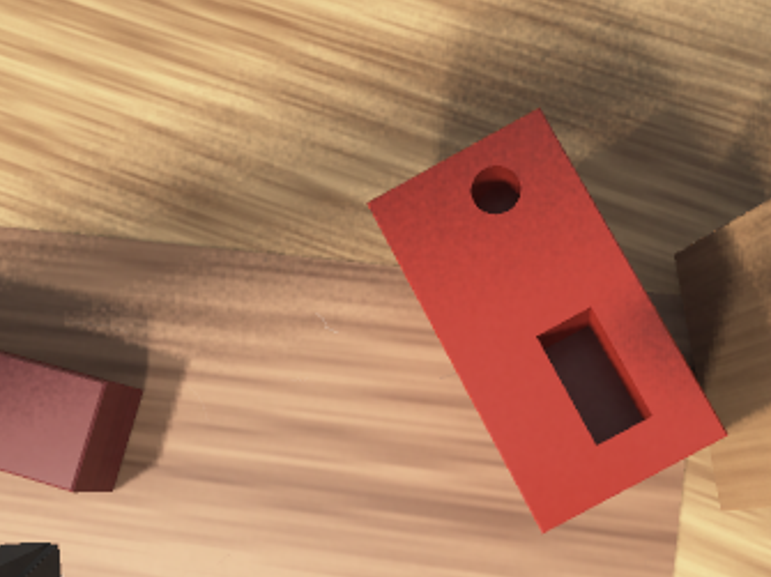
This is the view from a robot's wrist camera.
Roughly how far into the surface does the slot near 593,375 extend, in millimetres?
26
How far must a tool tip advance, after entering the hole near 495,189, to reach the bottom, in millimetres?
17
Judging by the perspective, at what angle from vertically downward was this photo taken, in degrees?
16
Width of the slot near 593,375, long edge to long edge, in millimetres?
14
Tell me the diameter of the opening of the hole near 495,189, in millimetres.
12
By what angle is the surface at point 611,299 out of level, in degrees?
0
